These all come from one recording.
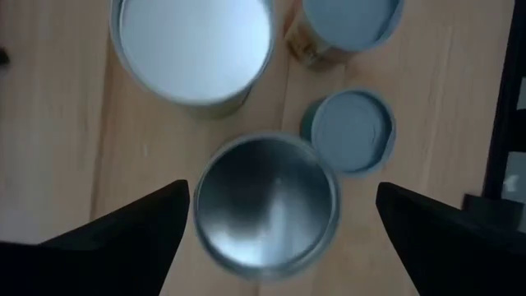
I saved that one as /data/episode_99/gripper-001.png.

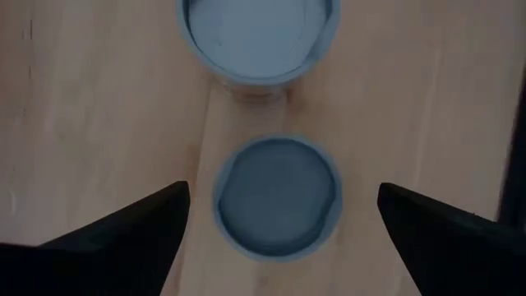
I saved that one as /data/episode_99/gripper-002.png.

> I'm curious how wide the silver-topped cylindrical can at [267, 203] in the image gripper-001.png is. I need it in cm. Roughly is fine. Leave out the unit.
7
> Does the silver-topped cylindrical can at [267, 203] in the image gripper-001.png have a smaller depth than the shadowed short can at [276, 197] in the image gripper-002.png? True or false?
True
